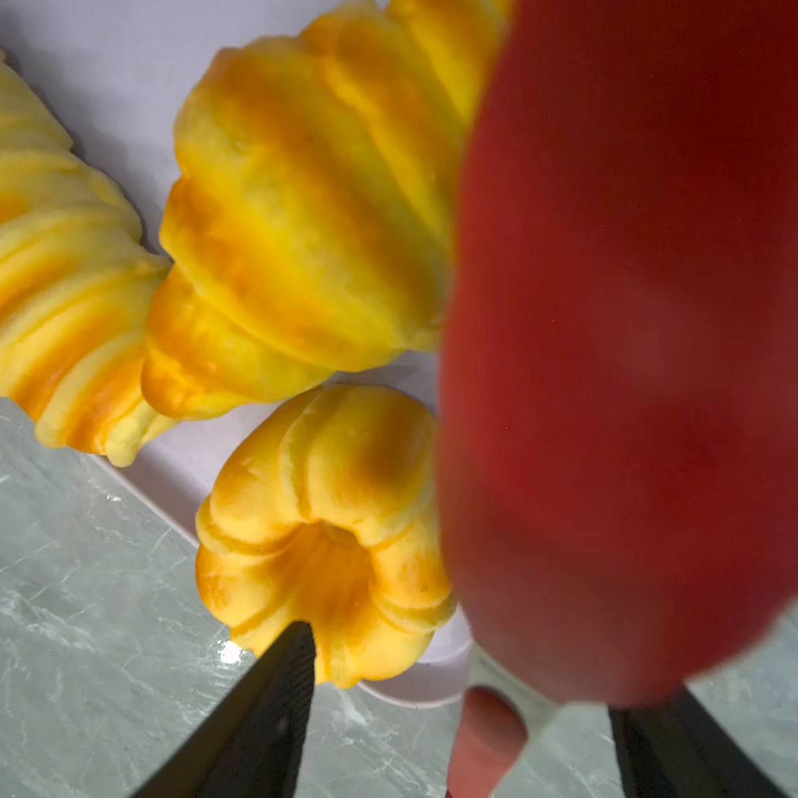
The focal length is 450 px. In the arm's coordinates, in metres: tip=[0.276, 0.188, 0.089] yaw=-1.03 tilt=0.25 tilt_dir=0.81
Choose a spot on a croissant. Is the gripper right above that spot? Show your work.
Croissant: pixel (320, 134)
Spot straight below the gripper: (477, 485)
Offset right in the picture ~ -0.033 m
Offset up in the picture ~ 0.099 m
Picture right, in the arm's axes = (cos(yaw), sin(yaw)) = (cos(-1.03), sin(-1.03)) = (0.515, -0.857)
Picture up, in the arm's axes = (-sin(yaw), cos(yaw)) = (0.857, 0.515)
Move = offset right * picture right + offset up * picture up = -0.033 * (0.515, -0.857) + 0.099 * (0.857, 0.515) = (0.068, 0.079) m
Goal = tip + move = (0.276, 0.188) + (0.068, 0.079) = (0.344, 0.267) m
Distance to move = sqrt(0.068**2 + 0.079**2) = 0.104 m
Lined up (within 0.02 m)? 0.104 >= 0.02, so no
